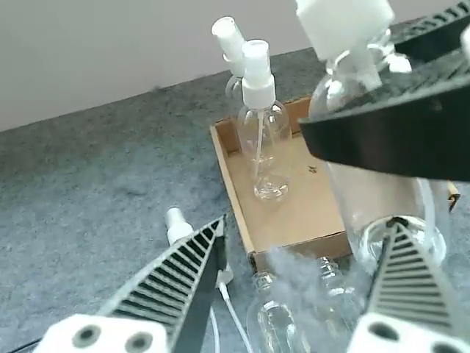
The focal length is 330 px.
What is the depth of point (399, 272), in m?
0.09
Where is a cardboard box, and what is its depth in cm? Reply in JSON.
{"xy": [304, 223], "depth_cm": 27.9}
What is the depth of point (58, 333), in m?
0.07
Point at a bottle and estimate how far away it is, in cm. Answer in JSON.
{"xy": [263, 125], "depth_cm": 24.1}
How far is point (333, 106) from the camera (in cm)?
10.3
